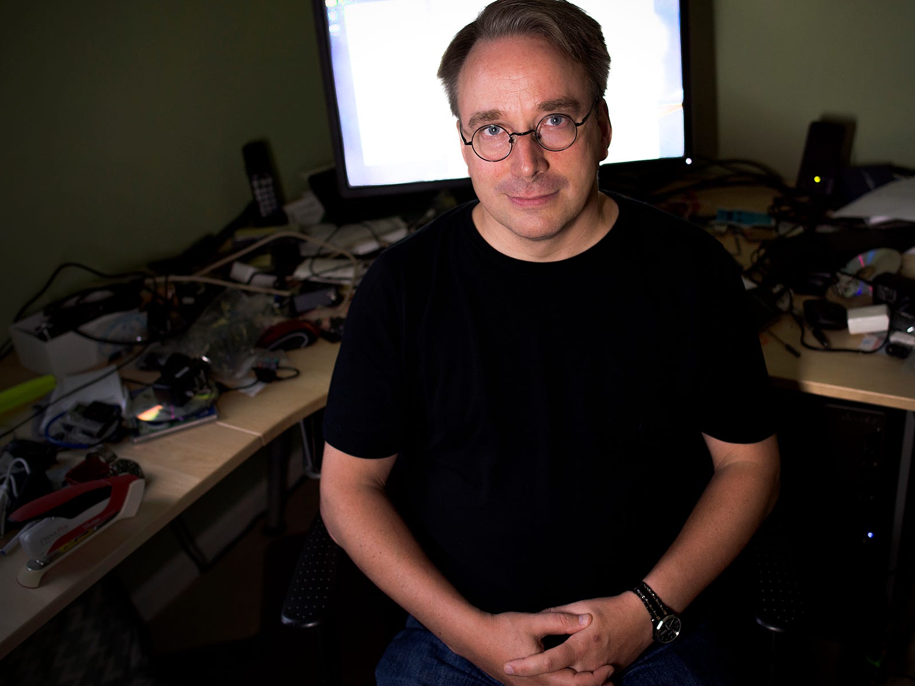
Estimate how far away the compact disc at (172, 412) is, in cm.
131.6
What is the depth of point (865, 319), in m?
1.354
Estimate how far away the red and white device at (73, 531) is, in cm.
105.6
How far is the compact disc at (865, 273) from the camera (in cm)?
149.8
